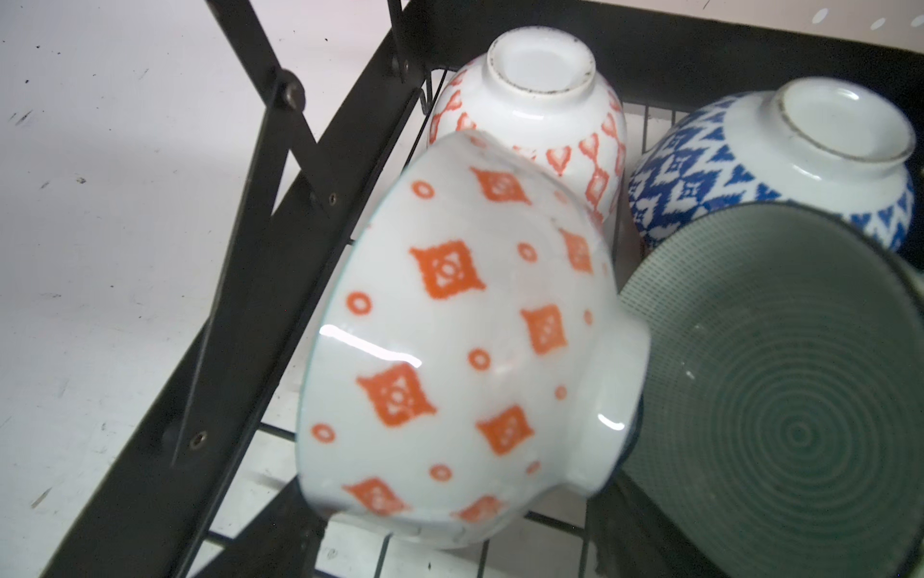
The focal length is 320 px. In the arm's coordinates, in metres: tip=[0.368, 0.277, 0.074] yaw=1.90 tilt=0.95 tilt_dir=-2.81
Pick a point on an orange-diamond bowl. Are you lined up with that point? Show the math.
Orange-diamond bowl: at (451, 350)
Where the gripper would land if lowered vertically: (461, 470)
Error right in the image ≈ -0.002 m
Error up in the image ≈ 0.019 m
Image right, in the arm's axes = (cos(yaw), sin(yaw)) = (cos(1.90), sin(1.90)) = (-0.323, 0.946)
Image up, in the arm's axes = (-sin(yaw), cos(yaw)) = (-0.946, -0.323)
Move = error right × image right + error up × image up = -0.002 × (-0.323, 0.946) + 0.019 × (-0.946, -0.323) = (-0.017, -0.008) m
Goal = tip + move = (0.368, 0.277) + (-0.017, -0.008) = (0.351, 0.269) m
Length of the move = √((-0.017)² + (-0.008)²) = 0.019 m
Lined up (within 0.02 m)? 0.019 < 0.02, so yes
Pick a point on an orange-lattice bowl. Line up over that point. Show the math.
Orange-lattice bowl: at (540, 99)
Where the gripper would land if lowered vertically: (461, 470)
Error right in the image ≈ 0.033 m
Error up in the image ≈ 0.130 m
Image right, in the arm's axes = (cos(yaw), sin(yaw)) = (cos(1.90), sin(1.90)) = (-0.323, 0.946)
Image up, in the arm's axes = (-sin(yaw), cos(yaw)) = (-0.946, -0.323)
Move = error right × image right + error up × image up = 0.033 × (-0.323, 0.946) + 0.130 × (-0.946, -0.323) = (-0.134, -0.011) m
Goal = tip + move = (0.368, 0.277) + (-0.134, -0.011) = (0.234, 0.266) m
Length of the move = √((-0.134)² + (-0.011)²) = 0.134 m
Lined up to begin with (within 0.02 m)? 0.134 ≥ 0.02, so no
